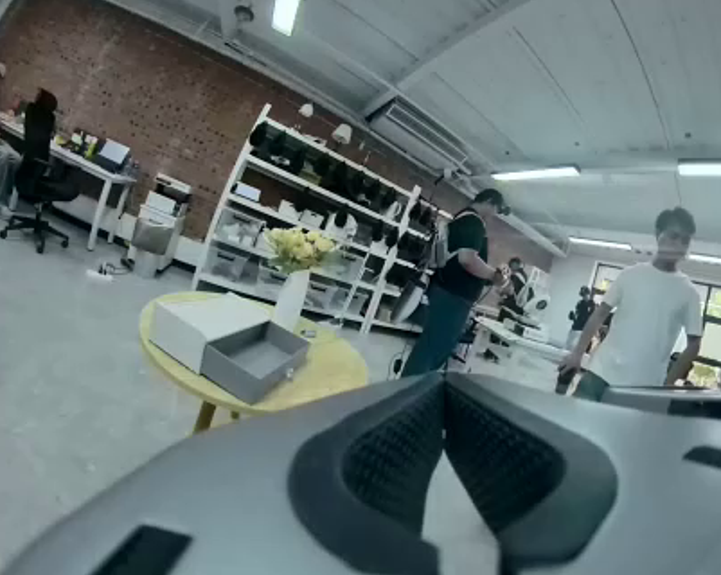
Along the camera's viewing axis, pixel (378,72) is 2450 mm out.
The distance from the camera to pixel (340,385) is 654 mm.
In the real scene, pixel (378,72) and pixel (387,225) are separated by 1810 mm, point to point.
